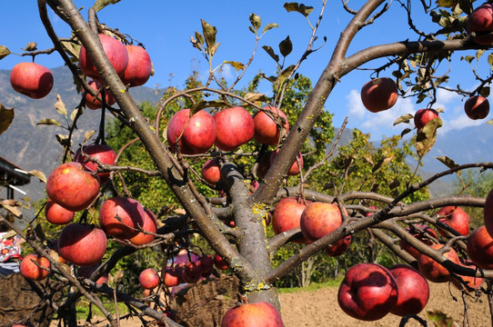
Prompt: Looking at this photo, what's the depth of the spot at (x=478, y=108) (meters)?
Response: ~1.221 m.

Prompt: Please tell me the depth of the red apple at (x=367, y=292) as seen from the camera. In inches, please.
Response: ~34.8 in.

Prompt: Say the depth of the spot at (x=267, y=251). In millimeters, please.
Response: ~920 mm.

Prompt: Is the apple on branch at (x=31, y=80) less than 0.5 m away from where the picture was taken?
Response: No.

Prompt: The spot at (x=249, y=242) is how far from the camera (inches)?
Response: ~36.6 in.

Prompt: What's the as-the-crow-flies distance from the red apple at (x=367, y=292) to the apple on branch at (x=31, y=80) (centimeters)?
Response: ~64.9 cm.

